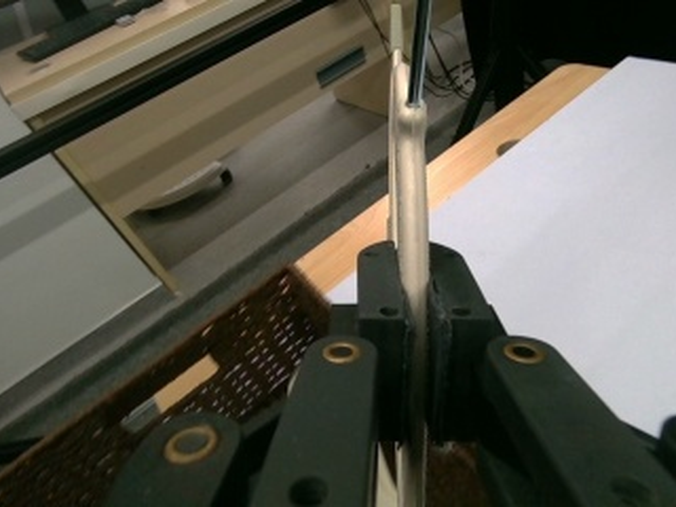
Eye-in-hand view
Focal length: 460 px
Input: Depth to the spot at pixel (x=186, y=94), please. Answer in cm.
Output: ~133.9cm
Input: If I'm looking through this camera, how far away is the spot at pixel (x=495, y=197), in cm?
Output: ~53.4cm
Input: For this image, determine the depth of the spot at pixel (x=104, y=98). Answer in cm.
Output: ~94.8cm
